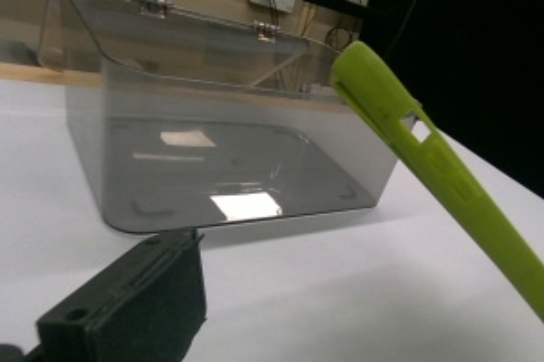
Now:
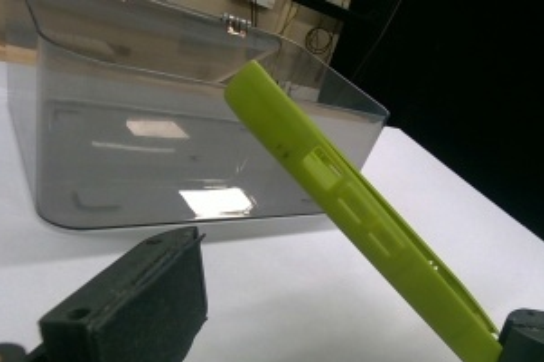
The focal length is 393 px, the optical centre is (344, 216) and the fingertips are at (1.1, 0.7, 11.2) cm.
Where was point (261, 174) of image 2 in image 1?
[296, 175]
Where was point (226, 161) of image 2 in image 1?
[263, 164]
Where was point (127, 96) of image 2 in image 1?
[175, 108]
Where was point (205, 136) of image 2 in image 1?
[243, 141]
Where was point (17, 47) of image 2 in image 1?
[74, 71]
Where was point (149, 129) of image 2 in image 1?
[194, 137]
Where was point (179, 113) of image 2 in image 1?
[221, 120]
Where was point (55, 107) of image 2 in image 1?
[111, 123]
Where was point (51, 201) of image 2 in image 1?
[115, 209]
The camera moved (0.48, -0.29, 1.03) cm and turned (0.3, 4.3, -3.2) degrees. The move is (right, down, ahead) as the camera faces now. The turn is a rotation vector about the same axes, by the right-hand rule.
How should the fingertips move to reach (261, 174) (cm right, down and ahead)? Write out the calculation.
In image 1: (296, 175)
Lens distortion: small
Corrected for the turn = (296, 175) rotated by (-0.3, -4.3, 3.2) degrees = (268, 173)
Parallax in x = 268 - 261 = 7 px, too small to triangulate
Depth: about 26.6 cm
Right of the camera = (x - centre x) * depth / focal length = (261 - 344) * 26.6 / 393 = -5.6 cm
Down from the camera = (y - centre y) * depth / focal length = (174 - 216) * 26.6 / 393 = -2.8 cm
Offset = (right, down, depth) - fingertips = (-5.6, -2.8, 26.6) - (1.1, 0.7, 11.2) = (-6.7, -3.5, 15.4) cm
Between the fingers? no
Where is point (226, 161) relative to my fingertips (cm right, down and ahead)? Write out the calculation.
In image 1: (263, 164)
Lens distortion: small
Corrected for the turn = (263, 164) rotated by (-0.3, -4.3, 3.2) degrees = (235, 160)
Parallax in x = 235 - 226 = 9 px, too small to triangulate
Depth: about 24.2 cm
Right of the camera = (x - centre x) * depth / focal length = (226 - 344) * 24.2 / 393 = -7.3 cm
Down from the camera = (y - centre y) * depth / focal length = (161 - 216) * 24.2 / 393 = -3.4 cm
Offset = (right, down, depth) - fingertips = (-7.3, -3.4, 24.2) - (1.1, 0.7, 11.2) = (-8.4, -4.1, 13.0) cm
Between the fingers? no
